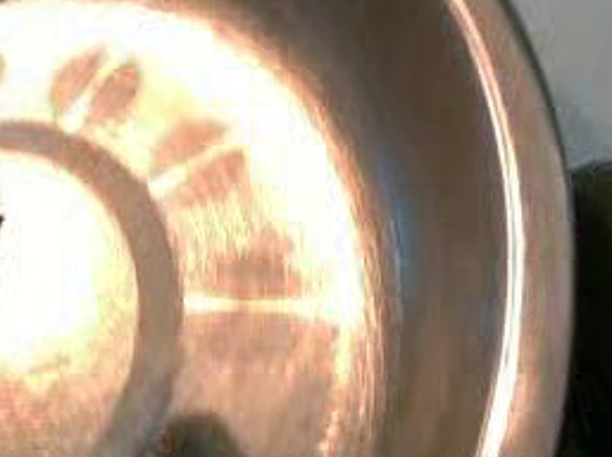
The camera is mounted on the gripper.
In the real scene, point (x=189, y=427) and point (x=232, y=144) are separated by 4.0 cm, point to point.
Measured from the camera, point (x=96, y=196) is 13.8 cm away.
In this image, the depth of point (x=146, y=34) is roughly 14.5 cm.
Taking depth into account, point (x=146, y=34) and point (x=96, y=196) are 2.7 cm apart.
Of the two, point (x=232, y=144) and point (x=608, y=215), the one nearest the camera is point (x=608, y=215).
